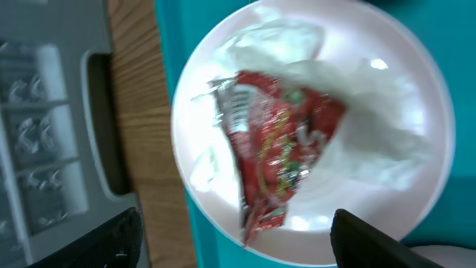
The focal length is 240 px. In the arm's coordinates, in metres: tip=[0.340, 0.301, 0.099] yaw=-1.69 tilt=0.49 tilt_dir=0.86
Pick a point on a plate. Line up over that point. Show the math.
Plate: at (424, 88)
Spot straight below the gripper: (267, 185)
Gap right in the picture: about 0.077 m
Gap up in the picture: about 0.053 m
Picture right, in the arm's axes = (cos(yaw), sin(yaw)) = (cos(-1.69), sin(-1.69)) = (-0.119, -0.993)
Picture up, in the arm's axes = (-sin(yaw), cos(yaw)) = (0.993, -0.119)
Move = gap right * picture right + gap up * picture up = 0.077 * (-0.119, -0.993) + 0.053 * (0.993, -0.119) = (0.043, -0.083) m
New position = tip + move = (0.340, 0.301) + (0.043, -0.083) = (0.383, 0.218) m
Length of the move = sqrt(0.043^2 + (-0.083)^2) = 0.093 m
Lined up to begin with (within 0.02 m)? 0.093 >= 0.02, so no
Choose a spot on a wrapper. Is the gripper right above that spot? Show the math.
Wrapper: at (275, 149)
Spot straight below the gripper: (267, 185)
Gap right in the picture: about 0.004 m
Gap up in the picture: about 0.022 m
Picture right, in the arm's axes = (cos(yaw), sin(yaw)) = (cos(-1.69), sin(-1.69)) = (-0.119, -0.993)
Picture up, in the arm's axes = (-sin(yaw), cos(yaw)) = (0.993, -0.119)
Move = gap right * picture right + gap up * picture up = 0.004 * (-0.119, -0.993) + 0.022 * (0.993, -0.119) = (0.021, -0.007) m
New position = tip + move = (0.340, 0.301) + (0.021, -0.007) = (0.361, 0.294) m
Length of the move = sqrt(0.021^2 + (-0.007)^2) = 0.022 m
Lined up (within 0.02 m)? 0.022 >= 0.02, so no
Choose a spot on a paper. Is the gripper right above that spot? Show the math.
Paper: at (365, 127)
Spot straight below the gripper: (267, 185)
Gap right in the picture: about 0.049 m
Gap up in the picture: about 0.028 m
Picture right, in the arm's axes = (cos(yaw), sin(yaw)) = (cos(-1.69), sin(-1.69)) = (-0.119, -0.993)
Picture up, in the arm's axes = (-sin(yaw), cos(yaw)) = (0.993, -0.119)
Move = gap right * picture right + gap up * picture up = 0.049 * (-0.119, -0.993) + 0.028 * (0.993, -0.119) = (0.022, -0.052) m
New position = tip + move = (0.340, 0.301) + (0.022, -0.052) = (0.362, 0.249) m
Length of the move = sqrt(0.022^2 + (-0.052)^2) = 0.056 m
Lined up (within 0.02 m)? 0.056 >= 0.02, so no
